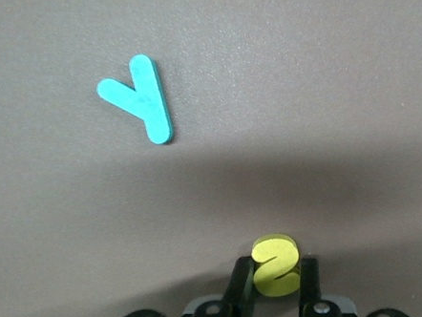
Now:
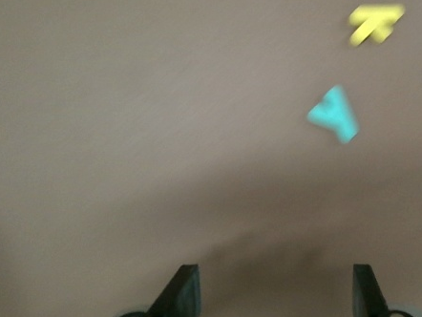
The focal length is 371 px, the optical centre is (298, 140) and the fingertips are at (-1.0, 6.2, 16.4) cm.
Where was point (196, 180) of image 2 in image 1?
out of view
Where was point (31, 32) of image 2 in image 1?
out of view
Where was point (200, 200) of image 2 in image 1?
out of view
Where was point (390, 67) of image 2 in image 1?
[260, 34]
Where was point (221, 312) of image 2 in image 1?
out of view
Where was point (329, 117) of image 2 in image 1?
[131, 100]
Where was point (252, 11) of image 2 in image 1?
out of view
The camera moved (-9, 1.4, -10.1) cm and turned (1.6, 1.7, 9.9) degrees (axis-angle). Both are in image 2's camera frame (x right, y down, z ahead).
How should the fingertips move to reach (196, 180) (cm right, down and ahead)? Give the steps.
In image 1: out of view, so can't triangulate
Depth ≈ 23.3 cm
Right of the camera = (x - centre x) · depth / focal length = (196 - 298) · 23.3 / 371 = -6.4 cm
Down from the camera = (y - centre y) · depth / focal length = (180 - 140) · 23.3 / 371 = 2.5 cm
From the fingertips = (right, down, depth) - fingertips = (-6.4, 2.5, 23.3) - (-1.0, 6.2, 16.4) = (-5.4, -3.7, 6.9) cm
Between the fingers? no
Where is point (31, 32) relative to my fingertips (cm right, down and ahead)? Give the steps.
In image 1: out of view, so can't triangulate
Depth ≈ 21.6 cm
Right of the camera ≈ -15.8 cm
Down from the camera ≈ -6.4 cm
From the fingertips = (right, down, depth) - fingertips = (-15.8, -6.4, 21.6) - (-1.0, 6.2, 16.4) = (-14.8, -12.6, 5.2) cm
Between the fingers? no
